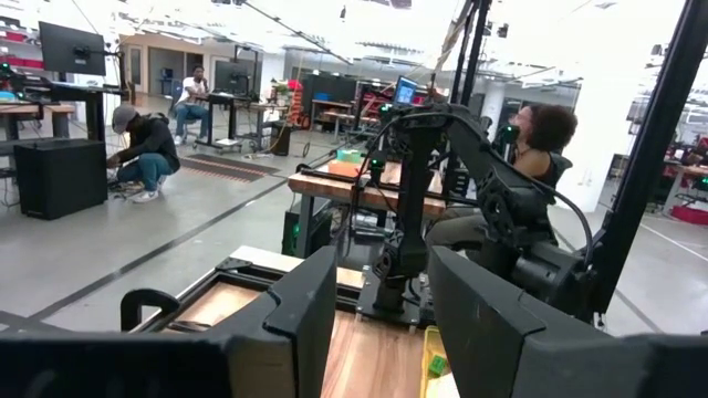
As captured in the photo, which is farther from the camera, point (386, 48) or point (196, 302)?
point (386, 48)

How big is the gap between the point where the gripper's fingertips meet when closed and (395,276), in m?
0.623

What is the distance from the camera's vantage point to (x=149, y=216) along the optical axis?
323.0 cm

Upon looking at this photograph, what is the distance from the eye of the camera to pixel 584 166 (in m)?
4.836

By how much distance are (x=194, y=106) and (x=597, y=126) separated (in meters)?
5.745

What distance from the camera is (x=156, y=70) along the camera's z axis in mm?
5609

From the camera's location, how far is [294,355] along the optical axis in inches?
2.39

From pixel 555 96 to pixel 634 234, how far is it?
5055 mm

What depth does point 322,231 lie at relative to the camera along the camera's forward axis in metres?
2.458

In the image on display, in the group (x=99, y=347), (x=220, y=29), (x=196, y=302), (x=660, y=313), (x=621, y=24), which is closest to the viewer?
(x=99, y=347)

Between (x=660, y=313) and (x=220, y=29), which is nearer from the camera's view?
(x=660, y=313)

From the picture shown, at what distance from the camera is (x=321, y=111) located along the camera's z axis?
5.618m

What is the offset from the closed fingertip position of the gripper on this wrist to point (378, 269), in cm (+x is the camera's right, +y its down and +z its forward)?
(3.6, 11.7, 61.8)

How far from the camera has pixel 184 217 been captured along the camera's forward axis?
3.308 metres

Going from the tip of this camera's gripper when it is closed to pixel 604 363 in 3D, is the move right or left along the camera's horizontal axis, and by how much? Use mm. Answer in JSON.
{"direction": "right", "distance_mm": 19}

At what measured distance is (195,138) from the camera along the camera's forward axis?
5825 mm

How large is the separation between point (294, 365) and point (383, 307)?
0.697 meters

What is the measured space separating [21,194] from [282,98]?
3.442 m

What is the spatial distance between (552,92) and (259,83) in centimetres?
425.4

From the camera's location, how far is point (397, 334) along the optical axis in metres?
0.692

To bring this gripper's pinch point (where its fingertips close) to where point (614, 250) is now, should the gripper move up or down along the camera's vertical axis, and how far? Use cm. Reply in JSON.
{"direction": "down", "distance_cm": 6.5}

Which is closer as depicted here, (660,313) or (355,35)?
(660,313)

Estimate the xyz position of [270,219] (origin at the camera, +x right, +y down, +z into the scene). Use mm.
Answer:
(-856, 176, 3580)

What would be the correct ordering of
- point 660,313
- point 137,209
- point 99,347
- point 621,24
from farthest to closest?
point 621,24
point 137,209
point 660,313
point 99,347

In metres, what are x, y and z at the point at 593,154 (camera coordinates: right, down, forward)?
(3.188, -0.641, 4.771)

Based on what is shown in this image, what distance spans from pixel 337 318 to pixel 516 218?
392mm

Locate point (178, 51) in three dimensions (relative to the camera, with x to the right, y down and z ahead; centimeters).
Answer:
(-276.4, -234.3, 552.9)
